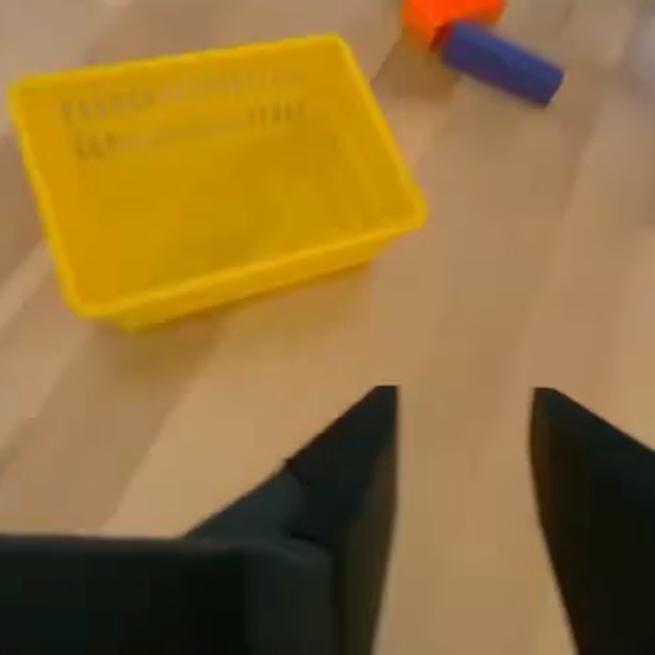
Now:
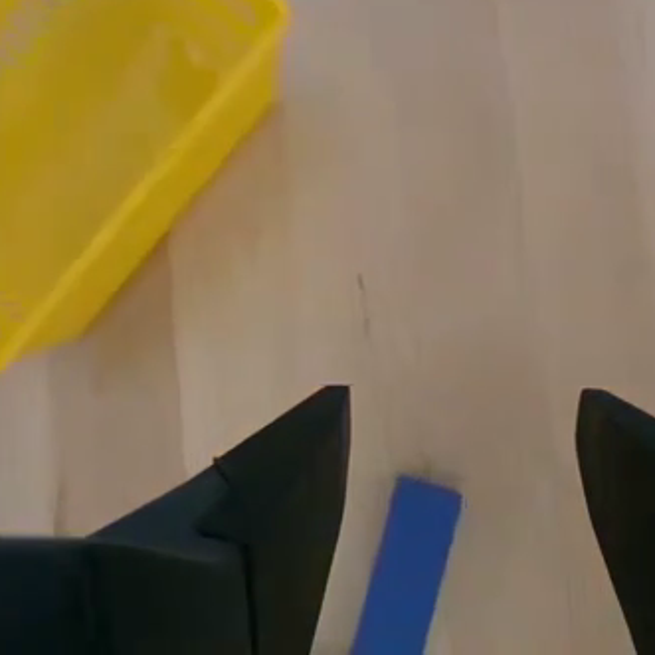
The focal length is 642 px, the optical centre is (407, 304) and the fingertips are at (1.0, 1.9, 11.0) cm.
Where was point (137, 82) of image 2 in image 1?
[275, 199]
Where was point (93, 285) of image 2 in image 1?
[182, 303]
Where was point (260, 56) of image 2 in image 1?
[381, 234]
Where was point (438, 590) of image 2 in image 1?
out of view
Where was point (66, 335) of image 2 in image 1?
[132, 325]
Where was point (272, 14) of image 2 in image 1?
[403, 214]
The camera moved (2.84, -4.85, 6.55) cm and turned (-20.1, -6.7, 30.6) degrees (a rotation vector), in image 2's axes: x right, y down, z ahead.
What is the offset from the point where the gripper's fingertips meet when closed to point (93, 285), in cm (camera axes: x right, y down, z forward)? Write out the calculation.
In image 1: (182, 303)
Lens distortion: small
Corrected for the turn = (182, 303) rotated by (20.1, 6.7, -30.6) degrees = (226, 182)
Disparity in x = 226 − 93 = 133 px
Pixels from centre = 226 − 407 = -181 px
Depth = (focal length × move right − pixels from centre × move ahead) / disparity = (642 × 2.84 − (-181) × 6.55) / 133 = (1823.28 − (-1185.55)) / 133 = 3008.83 / 133 = 22.6 cm
Right of the camera = (x − centre x) × depth / focal length = (93 − 407) × 22.6 / 642 = -11.1 cm
Down from the camera = (y − centre y) × depth / focal length = (285 − 304) × 22.6 / 642 = -0.7 cm
From the fingertips = (right, down, depth) − fingertips = (-11.1, -0.7, 22.6) − (1.0, 1.9, 11.0) = (-12.1, -2.6, 11.6) cm
Would the fingertips close on that exact spot? no
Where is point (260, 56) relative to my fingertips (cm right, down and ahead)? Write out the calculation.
In image 1: (381, 234)
Lens distortion: small
Corrected for the turn = (381, 234) rotated by (20.1, 6.7, -30.6) degrees = (356, 4)
Disparity in x = 356 − 260 = 96 px
Pixels from centre = 356 − 407 = -51 px
Depth = (focal length × move right − pixels from centre × move ahead) / disparity = (642 × 2.84 − (-51) × 6.55) / 96 = (1823.28 − (-334.05)) / 96 = 2157.33 / 96 = 22.5 cm
Right of the camera = (x − centre x) × depth / focal length = (260 − 407) × 22.5 / 642 = -5.2 cm
Down from the camera = (y − centre y) × depth / focal length = (56 − 304) × 22.5 / 642 = -8.7 cm
From the fingertips = (right, down, depth) − fingertips = (-5.2, -8.7, 22.5) − (1.0, 1.9, 11.0) = (-6.2, -10.6, 11.5) cm
Would the fingertips close on that exact spot? no
